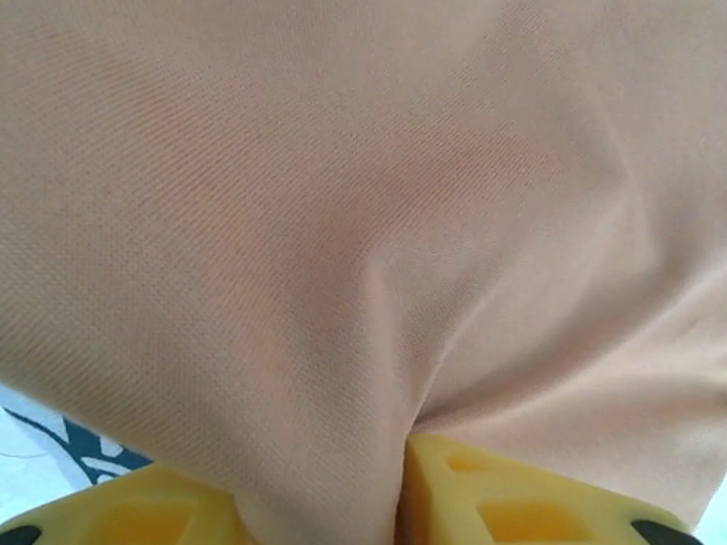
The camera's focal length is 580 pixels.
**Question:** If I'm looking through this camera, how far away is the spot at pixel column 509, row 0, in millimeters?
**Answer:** 118 mm

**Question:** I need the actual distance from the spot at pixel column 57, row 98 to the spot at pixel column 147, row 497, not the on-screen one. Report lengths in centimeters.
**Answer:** 4.9 cm

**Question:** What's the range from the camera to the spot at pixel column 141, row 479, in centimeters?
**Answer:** 7.4 cm

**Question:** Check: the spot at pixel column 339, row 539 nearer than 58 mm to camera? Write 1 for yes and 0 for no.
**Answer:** 0

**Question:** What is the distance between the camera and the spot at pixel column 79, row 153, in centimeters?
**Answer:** 6.2 cm

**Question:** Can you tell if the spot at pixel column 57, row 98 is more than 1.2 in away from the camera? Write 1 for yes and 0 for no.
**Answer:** 1

